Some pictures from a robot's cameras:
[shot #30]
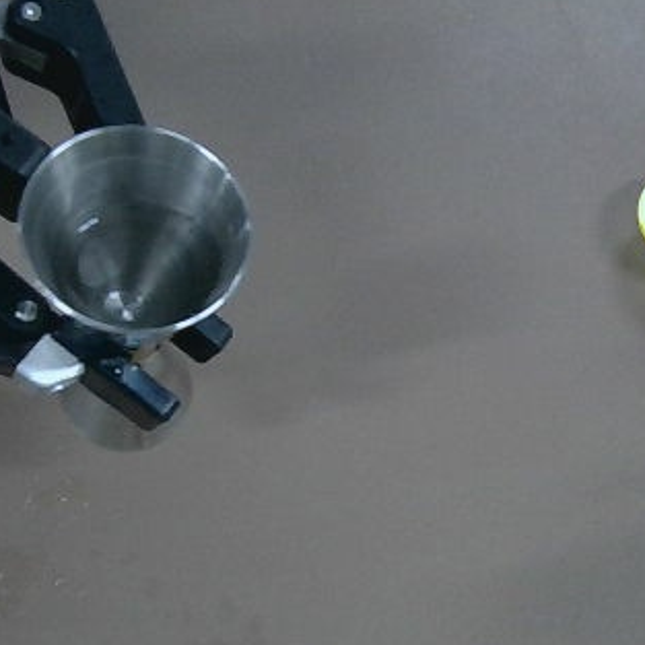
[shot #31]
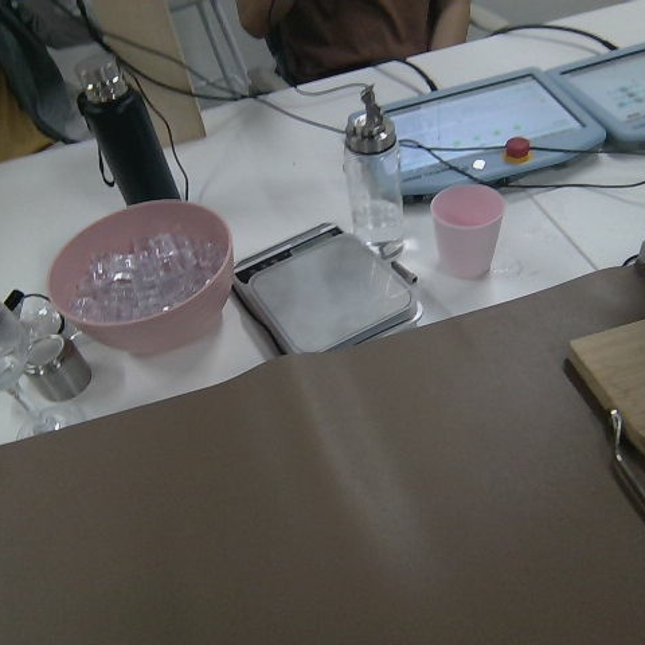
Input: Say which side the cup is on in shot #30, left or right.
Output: left
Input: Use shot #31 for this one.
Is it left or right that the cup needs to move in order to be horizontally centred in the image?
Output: left
